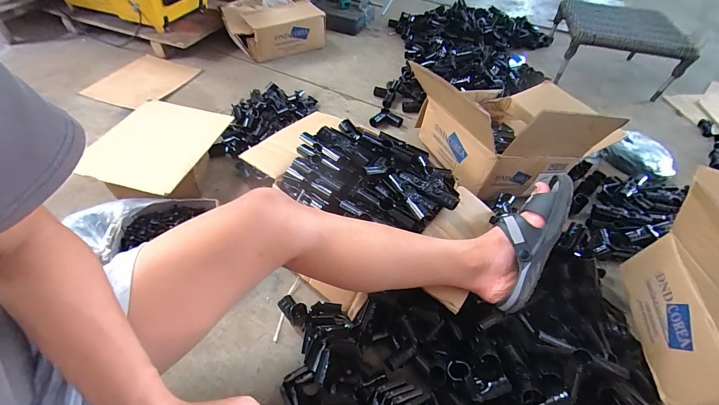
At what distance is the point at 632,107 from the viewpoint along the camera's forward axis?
1218mm

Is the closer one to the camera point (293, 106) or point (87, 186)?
point (87, 186)

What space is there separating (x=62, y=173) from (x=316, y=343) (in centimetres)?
43.2

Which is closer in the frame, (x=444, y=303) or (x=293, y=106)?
(x=444, y=303)

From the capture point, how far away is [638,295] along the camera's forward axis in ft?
2.20

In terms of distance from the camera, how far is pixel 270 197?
1.560 ft

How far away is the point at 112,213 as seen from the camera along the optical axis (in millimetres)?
662

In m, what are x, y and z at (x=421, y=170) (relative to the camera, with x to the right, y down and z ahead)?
(0.135, -0.070, 0.707)

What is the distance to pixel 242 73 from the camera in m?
1.28

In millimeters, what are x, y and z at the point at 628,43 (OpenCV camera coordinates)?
(975, -576, 1185)

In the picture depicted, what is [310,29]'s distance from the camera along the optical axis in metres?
1.34

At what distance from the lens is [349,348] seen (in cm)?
55.4

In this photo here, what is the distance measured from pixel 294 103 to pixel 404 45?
2.269 feet

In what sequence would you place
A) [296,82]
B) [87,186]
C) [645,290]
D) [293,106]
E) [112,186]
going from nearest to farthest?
[645,290] → [112,186] → [87,186] → [293,106] → [296,82]

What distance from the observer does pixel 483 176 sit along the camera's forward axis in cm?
77.4

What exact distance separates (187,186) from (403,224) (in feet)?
1.71

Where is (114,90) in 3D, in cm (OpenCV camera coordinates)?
(-88.8, -40.6, 118.6)

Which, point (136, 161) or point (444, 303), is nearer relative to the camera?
point (444, 303)

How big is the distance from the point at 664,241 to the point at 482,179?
362 mm

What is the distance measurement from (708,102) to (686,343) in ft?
4.40

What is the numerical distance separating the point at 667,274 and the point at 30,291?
0.96 meters

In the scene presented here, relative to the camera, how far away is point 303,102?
1.08 metres

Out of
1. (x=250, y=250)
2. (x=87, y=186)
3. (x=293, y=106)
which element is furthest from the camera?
(x=293, y=106)
